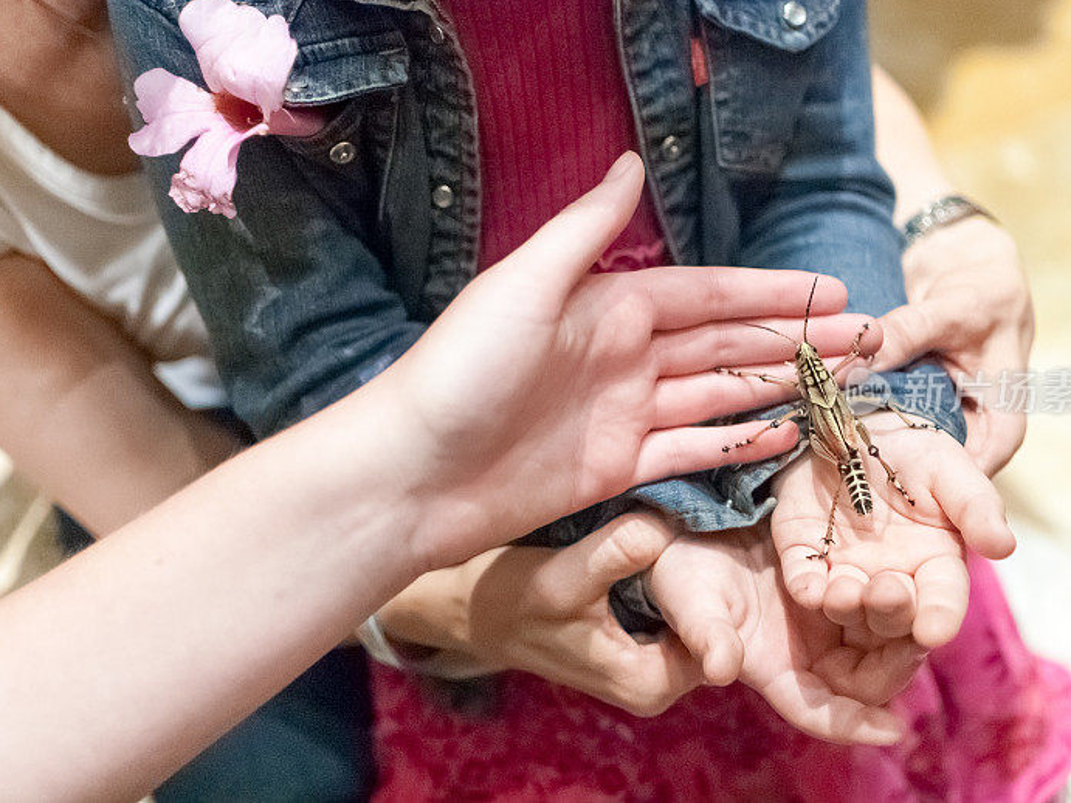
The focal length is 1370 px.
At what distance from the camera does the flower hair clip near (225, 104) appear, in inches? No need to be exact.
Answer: 19 inches
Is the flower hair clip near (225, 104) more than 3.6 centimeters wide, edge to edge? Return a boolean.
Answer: True
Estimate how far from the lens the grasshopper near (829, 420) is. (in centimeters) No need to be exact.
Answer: 54 centimeters
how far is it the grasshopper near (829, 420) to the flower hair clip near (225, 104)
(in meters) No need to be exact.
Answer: 0.26 meters
